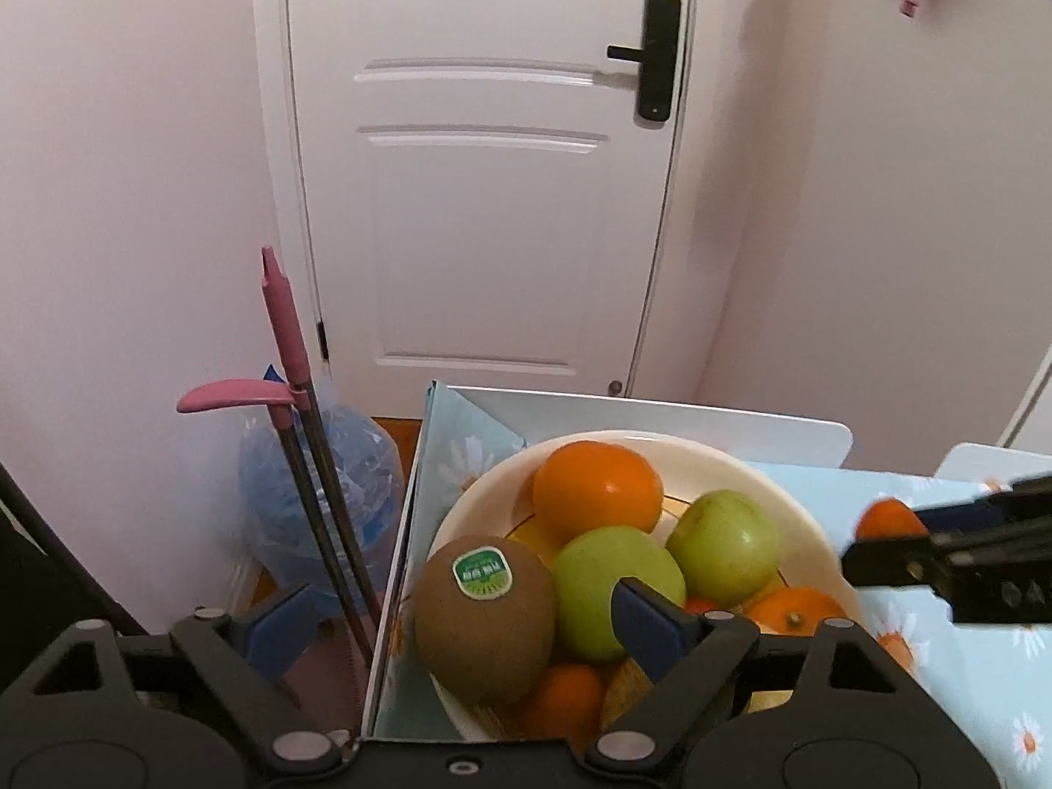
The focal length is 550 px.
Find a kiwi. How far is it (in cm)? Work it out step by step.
Pixel: (485, 620)
Opposite edges: (413, 621), (555, 621)
Size in pixels = 555 - 413 = 142 px
Real size ≈ 4.7 cm
Depth = focal length × real size / size in pixels = 550 × 4.7 / 142 = 18.2 cm
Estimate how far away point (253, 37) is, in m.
0.76
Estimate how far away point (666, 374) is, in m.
1.29
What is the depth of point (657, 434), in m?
0.28
